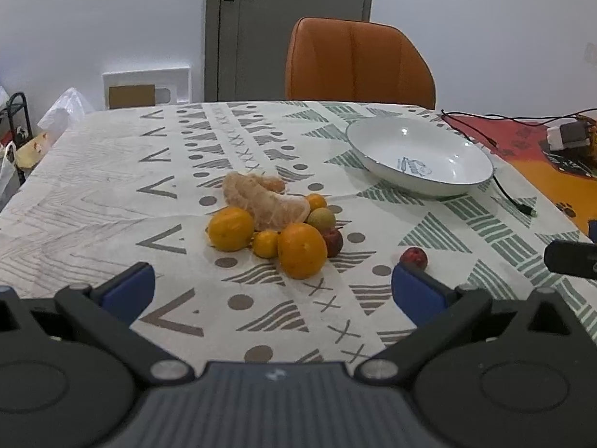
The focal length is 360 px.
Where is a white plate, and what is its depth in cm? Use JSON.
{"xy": [411, 153], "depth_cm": 50.1}
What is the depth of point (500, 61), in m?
1.013
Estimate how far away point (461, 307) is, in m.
0.080
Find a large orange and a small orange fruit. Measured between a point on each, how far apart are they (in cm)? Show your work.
Large orange: pixel (301, 244), depth: about 27.2 cm
Small orange fruit: pixel (232, 227), depth: about 29.4 cm
Gap across the image: about 5.7 cm
Depth gap = 29.4 - 27.2 = 2.2 cm
Distance = sqrt(gap across the image^2 + depth gap^2) = sqrt(5.7^2 + 2.2^2) = 6.1 cm
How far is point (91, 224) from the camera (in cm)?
31.3
